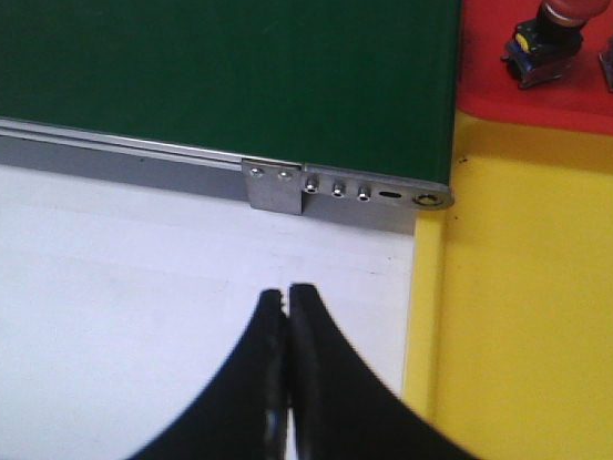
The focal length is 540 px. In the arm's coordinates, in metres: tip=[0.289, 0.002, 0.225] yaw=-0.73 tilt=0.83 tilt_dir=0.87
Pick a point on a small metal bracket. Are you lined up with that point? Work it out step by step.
Small metal bracket: at (273, 183)
Where the gripper would land if lowered vertically: (312, 410)
Gap right in the picture ≈ -0.016 m
Gap up in the picture ≈ 0.114 m
Picture right, in the arm's axes = (cos(yaw), sin(yaw)) = (cos(-0.73), sin(-0.73)) = (0.745, -0.667)
Picture up, in the arm's axes = (-sin(yaw), cos(yaw)) = (0.667, 0.745)
Move = gap right × picture right + gap up × picture up = -0.016 × (0.745, -0.667) + 0.114 × (0.667, 0.745) = (0.064, 0.096) m
Goal = tip + move = (0.289, 0.002) + (0.064, 0.096) = (0.353, 0.098) m
Distance to move = √(0.064² + 0.096²) = 0.115 m
Lined up (within 0.02 m)? 0.115 ≥ 0.02, so no
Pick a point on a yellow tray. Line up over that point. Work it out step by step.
Yellow tray: at (524, 335)
Where the gripper would land if lowered vertically: (312, 410)
Gap right in the picture ≈ 0.122 m
Gap up in the picture ≈ 0.036 m
Picture right, in the arm's axes = (cos(yaw), sin(yaw)) = (cos(-0.73), sin(-0.73)) = (0.745, -0.667)
Picture up, in the arm's axes = (-sin(yaw), cos(yaw)) = (0.667, 0.745)
Move = gap right × picture right + gap up × picture up = 0.122 × (0.745, -0.667) + 0.036 × (0.667, 0.745) = (0.115, -0.055) m
Goal = tip + move = (0.289, 0.002) + (0.115, -0.055) = (0.404, -0.053) m
Distance to move = √(0.115² + (-0.055)²) = 0.127 m
Lined up to begin with (within 0.02 m)? 0.127 ≥ 0.02, so no
